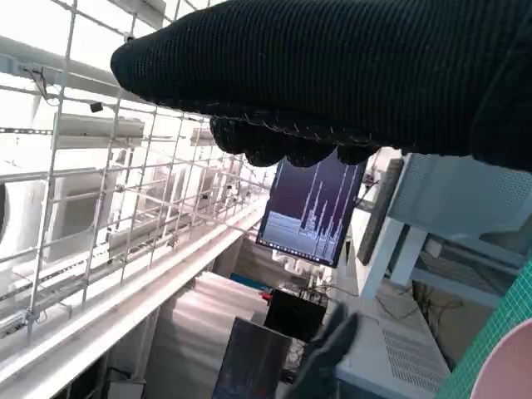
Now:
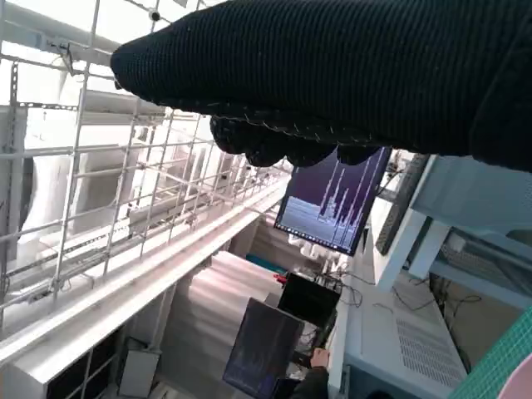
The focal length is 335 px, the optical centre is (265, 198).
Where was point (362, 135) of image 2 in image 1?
on the gripper
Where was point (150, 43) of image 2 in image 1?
on the gripper
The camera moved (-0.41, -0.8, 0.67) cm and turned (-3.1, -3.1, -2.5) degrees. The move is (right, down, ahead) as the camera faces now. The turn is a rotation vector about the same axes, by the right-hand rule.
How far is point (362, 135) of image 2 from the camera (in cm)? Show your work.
In image 1: it moves with the camera, so can't triangulate
Depth by eye ≈ 6.5 cm
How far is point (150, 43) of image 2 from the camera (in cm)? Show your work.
In image 1: it moves with the camera, so can't triangulate
Depth by eye ≈ 7.5 cm
